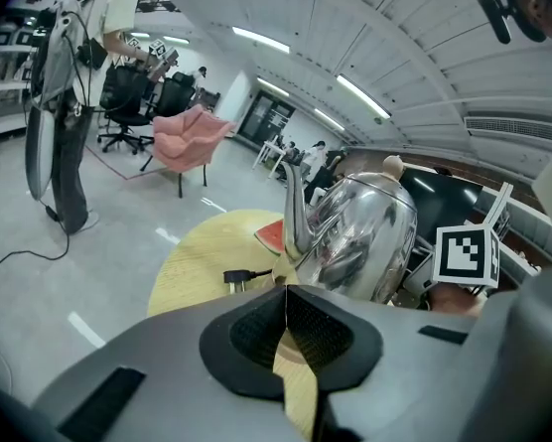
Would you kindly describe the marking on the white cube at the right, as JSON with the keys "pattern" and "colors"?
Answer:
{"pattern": "blocky square marker", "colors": ["black", "white"]}
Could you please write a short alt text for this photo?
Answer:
A gripper's view of a shiny metal kettle on a round yellow table in a busy indoor workspace.
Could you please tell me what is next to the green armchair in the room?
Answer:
The armchair is actually pink, and there are black office chairs near it.
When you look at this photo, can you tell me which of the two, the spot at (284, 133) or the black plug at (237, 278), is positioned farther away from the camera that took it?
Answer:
spot at (284, 133)
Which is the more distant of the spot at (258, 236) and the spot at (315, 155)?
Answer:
spot at (315, 155)
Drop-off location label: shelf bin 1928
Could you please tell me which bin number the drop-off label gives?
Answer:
Shelf bin 1928
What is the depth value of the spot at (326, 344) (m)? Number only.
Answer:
0.07
